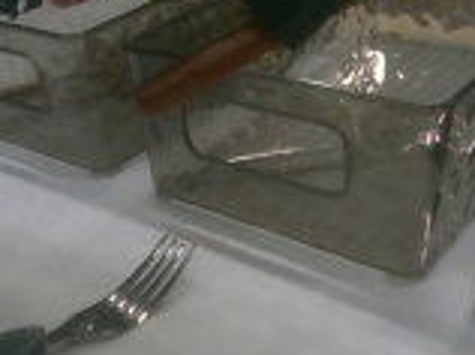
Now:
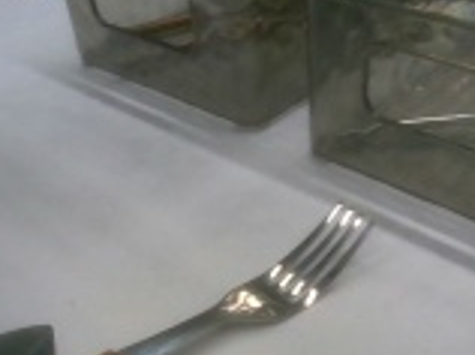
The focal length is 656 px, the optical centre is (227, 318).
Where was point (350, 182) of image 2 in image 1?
[188, 214]
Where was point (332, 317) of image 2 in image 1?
[163, 328]
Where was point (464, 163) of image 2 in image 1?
[272, 189]
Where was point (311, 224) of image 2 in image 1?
[151, 252]
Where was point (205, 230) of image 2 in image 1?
[57, 264]
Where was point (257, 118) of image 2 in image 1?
[108, 165]
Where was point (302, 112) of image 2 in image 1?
[143, 157]
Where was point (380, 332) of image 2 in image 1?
[204, 337]
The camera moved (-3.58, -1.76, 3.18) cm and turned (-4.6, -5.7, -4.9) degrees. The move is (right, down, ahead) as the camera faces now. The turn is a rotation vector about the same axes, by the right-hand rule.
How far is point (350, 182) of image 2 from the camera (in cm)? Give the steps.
In image 1: (188, 214)
Lens distortion: small
Without the rotation = (188, 214) rotated by (4.6, 5.7, 4.9) degrees = (265, 159)
Parallax in x = 265 - 350 = -85 px
Pixels from centre = 265 - 227 = 38 px
Depth = (focal length × move right - pixels from centre × move ahead) / parallax = (656 × (-3.58) - 38 × 3.18) / (-85) = (-2348.48 - 120.84) / (-85) = -2469.32 / (-85) = 29.1 cm
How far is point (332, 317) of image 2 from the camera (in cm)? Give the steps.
In image 1: (163, 328)
Lens distortion: small
Without the rotation = (163, 328) rotated by (4.6, 5.7, 4.9) degrees = (230, 273)
Parallax in x = 230 - 332 = -102 px
Pixels from centre = 230 - 227 = 3 px
Depth = (focal length × move right - pixels from centre × move ahead) / parallax = (656 × (-3.58) - 3 × 3.18) / (-102) = (-2348.48 - 9.54) / (-102) = -2358.02 / (-102) = 23.1 cm
